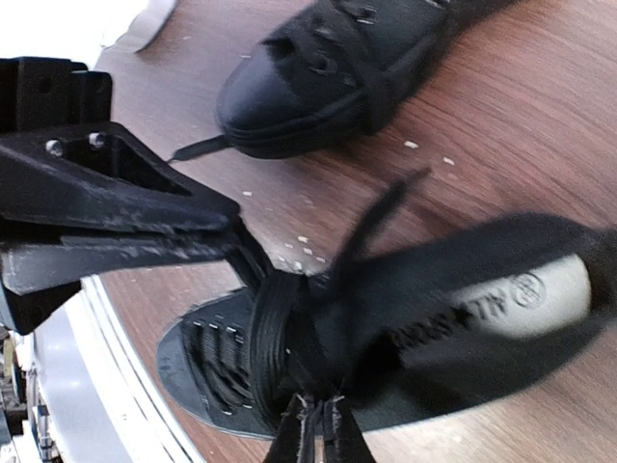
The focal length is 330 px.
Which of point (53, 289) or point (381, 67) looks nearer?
point (53, 289)

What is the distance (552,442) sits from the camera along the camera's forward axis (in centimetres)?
10.0

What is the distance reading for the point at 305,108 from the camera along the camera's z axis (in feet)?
0.477

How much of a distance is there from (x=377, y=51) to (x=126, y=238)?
0.125m

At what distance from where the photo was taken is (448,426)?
129mm

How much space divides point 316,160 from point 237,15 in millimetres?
184

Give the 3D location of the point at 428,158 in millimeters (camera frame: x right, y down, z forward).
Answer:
(57, -35, 152)

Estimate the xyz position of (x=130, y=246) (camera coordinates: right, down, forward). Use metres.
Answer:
(-0.049, 0.005, 0.079)

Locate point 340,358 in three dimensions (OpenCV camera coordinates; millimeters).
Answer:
(9, 42, 100)

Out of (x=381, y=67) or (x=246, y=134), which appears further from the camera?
(x=246, y=134)

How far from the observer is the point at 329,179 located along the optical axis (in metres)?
0.180

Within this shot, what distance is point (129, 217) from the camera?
0.249 ft

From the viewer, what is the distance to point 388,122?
154mm

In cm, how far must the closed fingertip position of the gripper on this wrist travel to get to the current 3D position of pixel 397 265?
5.1

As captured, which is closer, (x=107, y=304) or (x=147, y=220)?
(x=147, y=220)

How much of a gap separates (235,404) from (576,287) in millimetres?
158

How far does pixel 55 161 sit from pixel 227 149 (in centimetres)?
16.5

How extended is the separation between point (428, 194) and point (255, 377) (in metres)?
0.114

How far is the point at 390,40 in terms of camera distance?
0.128 metres

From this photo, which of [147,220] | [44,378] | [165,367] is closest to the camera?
[147,220]

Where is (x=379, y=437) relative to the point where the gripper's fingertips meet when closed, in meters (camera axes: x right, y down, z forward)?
(0.033, 0.055, 0.055)

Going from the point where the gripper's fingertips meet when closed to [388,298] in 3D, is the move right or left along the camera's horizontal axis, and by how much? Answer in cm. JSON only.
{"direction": "right", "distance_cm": 2.2}

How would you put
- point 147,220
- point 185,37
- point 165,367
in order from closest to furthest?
point 147,220 < point 165,367 < point 185,37

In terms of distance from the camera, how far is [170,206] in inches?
3.14

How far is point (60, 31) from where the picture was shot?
0.430 m

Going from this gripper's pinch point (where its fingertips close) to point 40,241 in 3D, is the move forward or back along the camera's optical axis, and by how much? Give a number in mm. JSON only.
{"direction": "back", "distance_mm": 20}

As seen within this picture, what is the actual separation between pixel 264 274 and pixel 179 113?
0.243 meters
